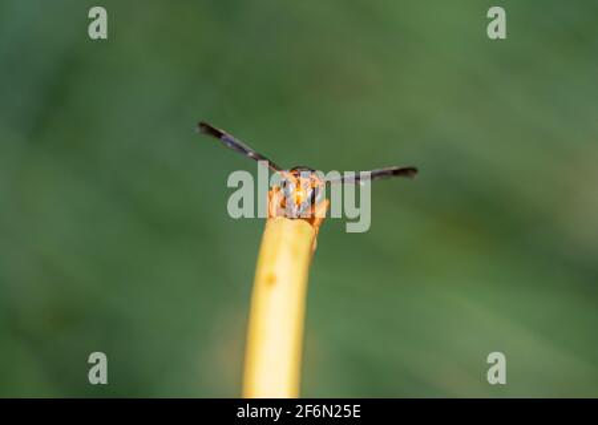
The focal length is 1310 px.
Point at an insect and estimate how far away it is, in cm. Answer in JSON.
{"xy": [298, 181], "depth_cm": 14.1}
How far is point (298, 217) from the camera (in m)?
0.14
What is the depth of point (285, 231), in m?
0.13
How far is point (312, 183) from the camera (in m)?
0.14
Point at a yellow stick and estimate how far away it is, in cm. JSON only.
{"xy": [278, 310], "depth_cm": 12.3}
